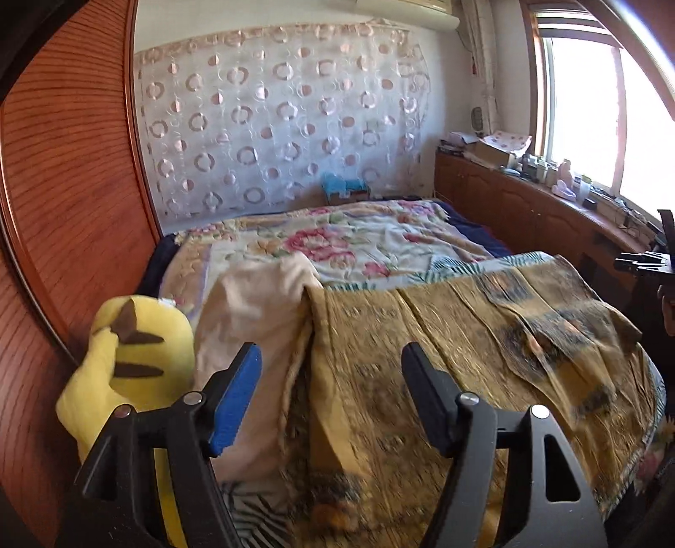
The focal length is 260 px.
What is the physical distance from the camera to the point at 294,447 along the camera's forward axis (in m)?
0.165

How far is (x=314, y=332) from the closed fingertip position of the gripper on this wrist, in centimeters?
11.8

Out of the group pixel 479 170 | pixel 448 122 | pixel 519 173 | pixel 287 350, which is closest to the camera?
pixel 287 350

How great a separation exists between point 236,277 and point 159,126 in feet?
5.959

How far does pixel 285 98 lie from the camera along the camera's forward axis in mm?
1431

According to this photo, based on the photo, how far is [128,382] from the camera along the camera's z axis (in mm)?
270

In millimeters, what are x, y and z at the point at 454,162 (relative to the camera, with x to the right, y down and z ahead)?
(969, -944, 1721)

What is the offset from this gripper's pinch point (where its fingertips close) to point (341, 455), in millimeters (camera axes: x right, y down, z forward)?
(7, 87, 26)

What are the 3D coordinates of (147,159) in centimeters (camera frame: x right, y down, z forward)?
(-132.8, -89.8, 137.4)

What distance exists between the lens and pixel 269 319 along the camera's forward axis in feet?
0.855

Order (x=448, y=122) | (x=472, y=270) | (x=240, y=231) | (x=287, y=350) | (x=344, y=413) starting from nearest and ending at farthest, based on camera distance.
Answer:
1. (x=344, y=413)
2. (x=287, y=350)
3. (x=472, y=270)
4. (x=240, y=231)
5. (x=448, y=122)

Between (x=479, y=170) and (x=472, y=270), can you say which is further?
(x=479, y=170)

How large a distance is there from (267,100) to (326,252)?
1.282 meters

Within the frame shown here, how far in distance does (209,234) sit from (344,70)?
147.4 cm

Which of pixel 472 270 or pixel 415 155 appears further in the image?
pixel 415 155

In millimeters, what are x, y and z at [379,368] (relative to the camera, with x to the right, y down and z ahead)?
(44, 77, 225)

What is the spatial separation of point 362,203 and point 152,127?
1.570m

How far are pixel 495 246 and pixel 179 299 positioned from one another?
118.6 centimetres

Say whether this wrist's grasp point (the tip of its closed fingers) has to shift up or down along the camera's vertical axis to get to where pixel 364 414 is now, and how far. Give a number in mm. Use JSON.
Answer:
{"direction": "down", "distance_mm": 67}

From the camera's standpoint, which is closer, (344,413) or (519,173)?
(344,413)

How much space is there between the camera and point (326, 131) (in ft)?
5.374

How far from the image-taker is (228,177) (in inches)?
64.56

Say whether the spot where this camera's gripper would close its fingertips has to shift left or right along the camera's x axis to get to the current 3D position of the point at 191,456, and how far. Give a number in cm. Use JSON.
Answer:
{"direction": "left", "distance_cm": 3.4}

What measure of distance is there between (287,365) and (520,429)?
19.4 cm

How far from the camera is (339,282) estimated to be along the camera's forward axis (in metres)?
0.778

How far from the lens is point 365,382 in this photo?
8.24 inches

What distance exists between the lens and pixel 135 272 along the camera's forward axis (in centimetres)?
69.1
